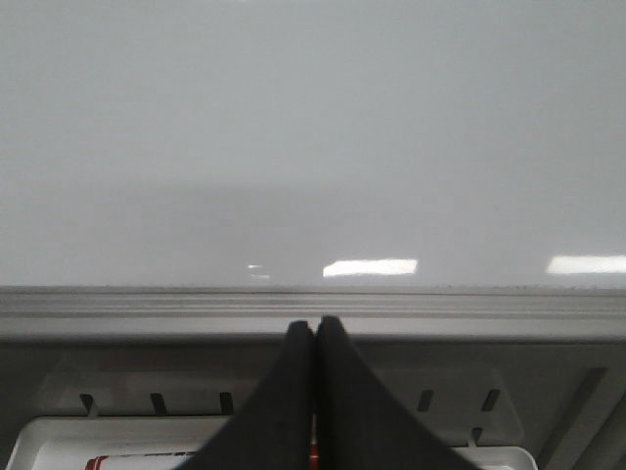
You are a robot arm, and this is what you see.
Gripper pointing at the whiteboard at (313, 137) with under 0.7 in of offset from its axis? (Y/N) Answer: N
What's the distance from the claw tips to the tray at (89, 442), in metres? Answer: 0.246
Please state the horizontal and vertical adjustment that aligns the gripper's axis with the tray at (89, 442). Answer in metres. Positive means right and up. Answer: (-0.137, -0.156)
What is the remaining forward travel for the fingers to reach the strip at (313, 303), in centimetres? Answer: 6.3
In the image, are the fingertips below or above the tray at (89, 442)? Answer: above
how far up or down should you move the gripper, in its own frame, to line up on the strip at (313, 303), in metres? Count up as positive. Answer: -0.022
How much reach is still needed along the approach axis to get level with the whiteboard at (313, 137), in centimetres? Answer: 10.4
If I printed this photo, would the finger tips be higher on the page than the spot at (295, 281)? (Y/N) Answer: N
